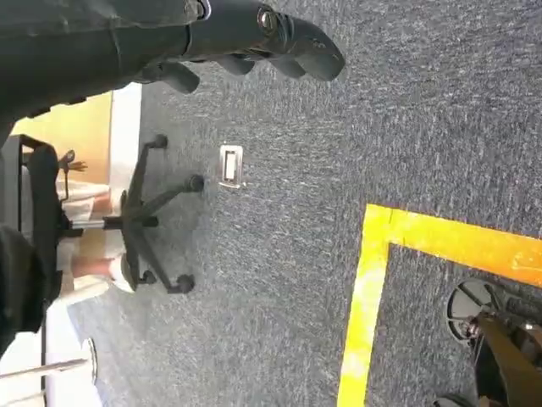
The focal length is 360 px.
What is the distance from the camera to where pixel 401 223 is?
1.354 feet

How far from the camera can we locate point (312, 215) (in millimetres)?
499

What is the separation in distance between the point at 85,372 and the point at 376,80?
1397 millimetres

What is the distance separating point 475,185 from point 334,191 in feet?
0.528

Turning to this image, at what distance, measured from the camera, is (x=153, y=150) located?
31.39 inches

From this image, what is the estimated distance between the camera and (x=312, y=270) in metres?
0.506

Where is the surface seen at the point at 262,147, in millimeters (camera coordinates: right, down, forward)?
(-13, -85, 557)

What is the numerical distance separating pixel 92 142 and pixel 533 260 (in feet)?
2.918

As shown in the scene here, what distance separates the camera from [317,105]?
48.1cm

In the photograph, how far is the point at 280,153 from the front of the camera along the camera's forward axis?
1.743 feet

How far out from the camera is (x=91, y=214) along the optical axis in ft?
2.664

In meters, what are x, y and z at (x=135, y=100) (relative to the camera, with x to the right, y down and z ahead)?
(-0.315, -0.240, 0.827)

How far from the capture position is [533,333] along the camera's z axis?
0.299m

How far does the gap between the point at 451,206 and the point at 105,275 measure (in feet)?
2.470

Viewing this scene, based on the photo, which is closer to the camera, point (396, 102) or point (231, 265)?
point (396, 102)

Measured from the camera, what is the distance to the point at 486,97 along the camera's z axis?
345 millimetres

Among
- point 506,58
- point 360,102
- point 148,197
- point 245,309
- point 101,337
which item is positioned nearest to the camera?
point 506,58

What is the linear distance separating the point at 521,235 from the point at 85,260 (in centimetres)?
80.1

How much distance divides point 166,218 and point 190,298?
18.1cm

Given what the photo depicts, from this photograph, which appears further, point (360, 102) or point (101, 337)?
point (101, 337)

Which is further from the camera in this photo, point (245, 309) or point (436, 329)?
point (245, 309)

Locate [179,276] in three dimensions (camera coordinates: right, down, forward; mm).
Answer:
(-192, 154, 754)

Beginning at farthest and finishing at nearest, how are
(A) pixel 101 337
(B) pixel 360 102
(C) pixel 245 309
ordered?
(A) pixel 101 337, (C) pixel 245 309, (B) pixel 360 102
